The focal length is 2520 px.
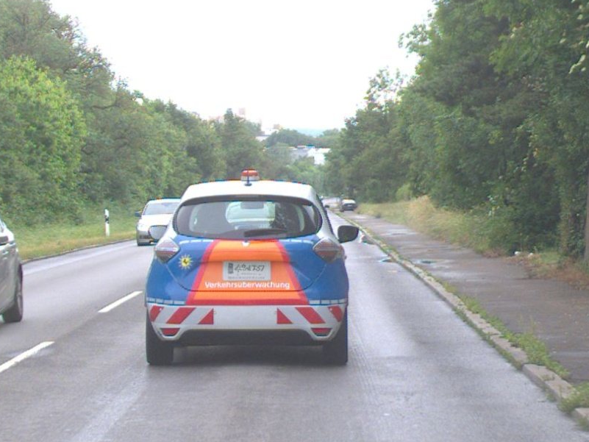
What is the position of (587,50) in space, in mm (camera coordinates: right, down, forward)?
(3557, -2065, 30589)

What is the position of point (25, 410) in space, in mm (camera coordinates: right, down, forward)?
(-1781, 1241, 16728)

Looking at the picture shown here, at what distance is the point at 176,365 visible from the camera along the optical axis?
20.2 m

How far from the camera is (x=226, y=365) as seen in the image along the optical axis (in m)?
20.8

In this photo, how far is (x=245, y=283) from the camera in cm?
2004

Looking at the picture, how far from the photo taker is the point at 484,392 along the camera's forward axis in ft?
60.4

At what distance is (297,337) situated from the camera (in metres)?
20.0

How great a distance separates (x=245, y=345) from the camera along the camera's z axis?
20.1 meters

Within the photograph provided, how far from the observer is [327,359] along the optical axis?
71.5 ft

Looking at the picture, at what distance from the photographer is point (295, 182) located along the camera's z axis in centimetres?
2094

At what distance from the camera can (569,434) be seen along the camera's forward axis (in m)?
15.3

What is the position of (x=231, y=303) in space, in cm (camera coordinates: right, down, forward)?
(-51, 65, 2007)
